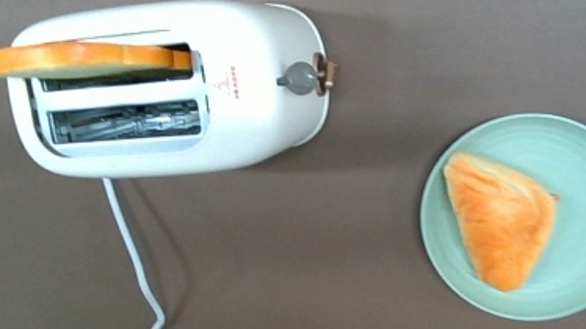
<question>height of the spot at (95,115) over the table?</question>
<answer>14.5 centimeters</answer>
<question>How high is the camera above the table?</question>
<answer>57.3 centimeters</answer>
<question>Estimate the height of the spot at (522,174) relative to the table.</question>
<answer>1.6 centimeters</answer>
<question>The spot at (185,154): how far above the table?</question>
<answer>16.1 centimeters</answer>
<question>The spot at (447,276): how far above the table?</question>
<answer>1.9 centimeters</answer>
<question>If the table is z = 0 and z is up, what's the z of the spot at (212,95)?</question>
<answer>16.0 centimeters</answer>
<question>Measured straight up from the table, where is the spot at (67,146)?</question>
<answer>15.3 centimeters</answer>
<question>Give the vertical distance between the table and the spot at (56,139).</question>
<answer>15.0 centimeters</answer>
